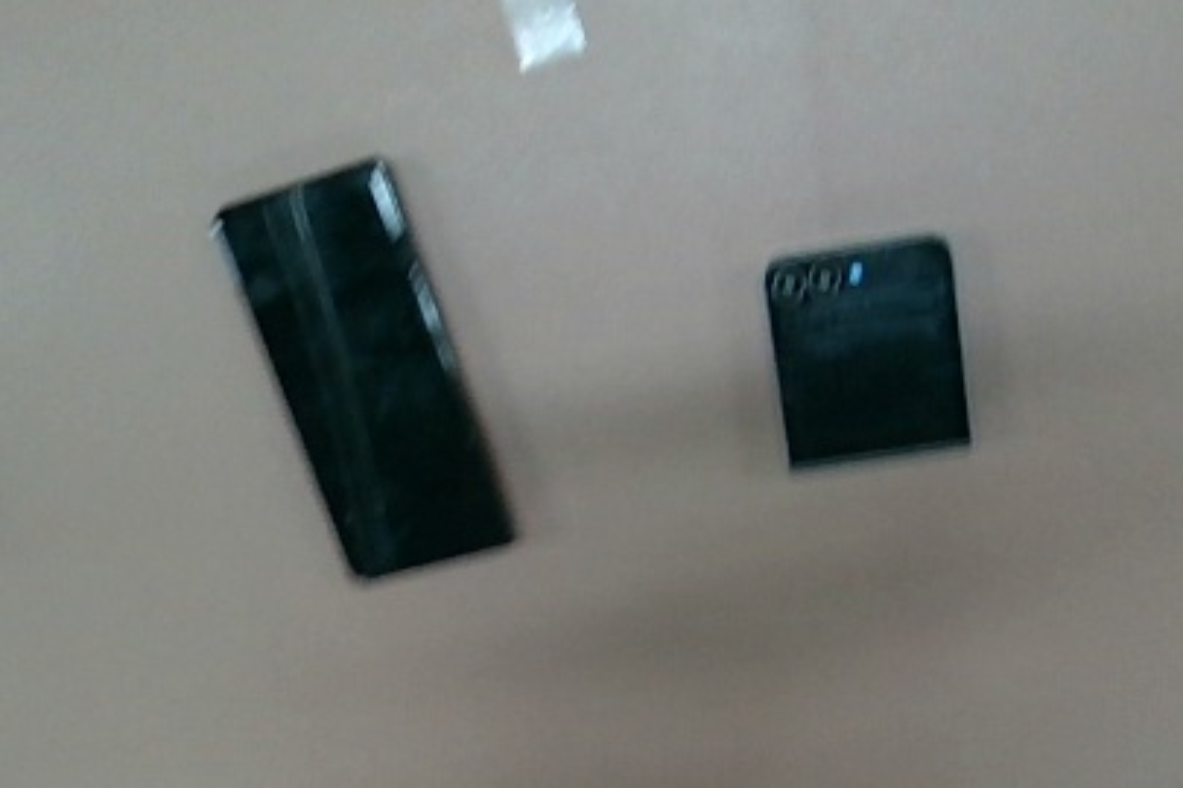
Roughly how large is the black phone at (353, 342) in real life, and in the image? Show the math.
Real size ≈ 15.3 cm
Edge pixels: (296, 184), (432, 560)
Size in pixels = √((432 − 296)² + (560 − 184)²) = 400 px
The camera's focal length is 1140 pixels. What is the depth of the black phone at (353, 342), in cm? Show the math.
Depth = focal length × real size / size in pixels = 1140 × 15.3 / 400 = 43.6 cm
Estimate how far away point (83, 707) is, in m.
0.505
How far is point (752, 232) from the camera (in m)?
0.427
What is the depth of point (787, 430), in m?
0.440
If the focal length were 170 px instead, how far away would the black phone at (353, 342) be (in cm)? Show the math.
Depth = focal length × real size / size in pixels = 170 × 15.3 / 400 = 6.5 cm
